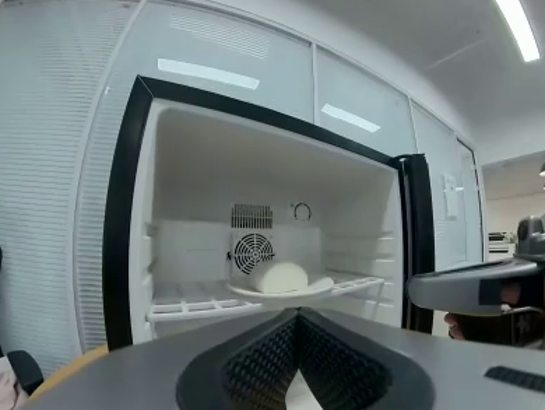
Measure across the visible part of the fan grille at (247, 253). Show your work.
True size ≈ 7.8 cm
Edge pixels: (235, 262), (268, 239)
Size in the image = √((268 - 235)² + (262 - 239)²) = 40 px
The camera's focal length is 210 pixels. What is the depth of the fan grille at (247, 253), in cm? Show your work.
Distance from the camera = focal length × true size / size in the image = 210 × 7.8 / 40 = 41.0 cm
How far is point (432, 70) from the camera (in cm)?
213.3
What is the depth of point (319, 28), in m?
1.291
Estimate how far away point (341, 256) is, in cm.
43.8
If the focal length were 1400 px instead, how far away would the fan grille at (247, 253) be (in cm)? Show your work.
Distance from the camera = focal length × true size / size in the image = 1400 × 7.8 / 40 = 273.0 cm
